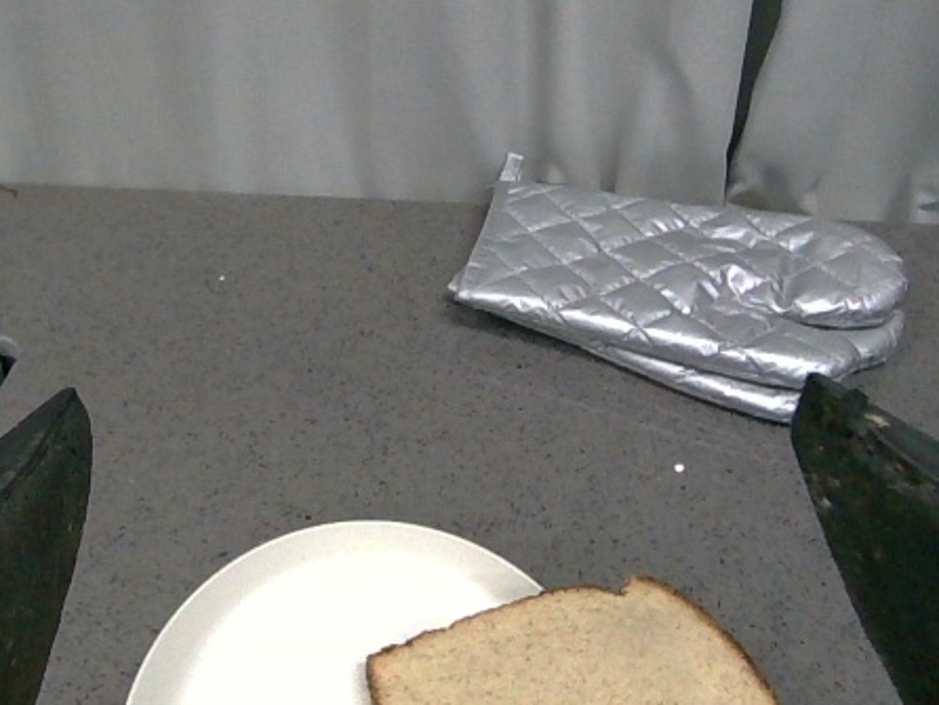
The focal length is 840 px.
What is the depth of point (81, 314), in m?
0.53
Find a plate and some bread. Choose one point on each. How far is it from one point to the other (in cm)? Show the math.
Plate: at (257, 663), depth ≈ 34.4 cm
Bread: at (571, 666), depth ≈ 31.9 cm
Offset across the image ≈ 12.3 cm
Depth offset = 34.4 - 31.9 = 2.5 cm
Straight-line distance = √(offset across the image² + depth offset²) = √(12.3² + 2.5²) = 12.6 cm
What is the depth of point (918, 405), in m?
0.49
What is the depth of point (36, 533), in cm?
8.4
